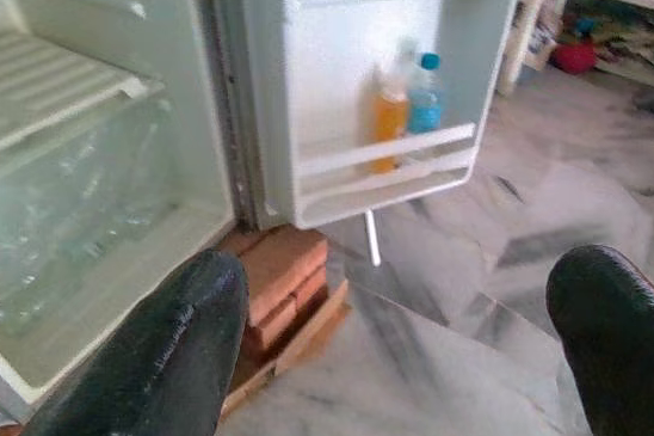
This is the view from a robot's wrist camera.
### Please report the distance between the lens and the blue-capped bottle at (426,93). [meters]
0.725

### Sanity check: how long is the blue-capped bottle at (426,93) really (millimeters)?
116

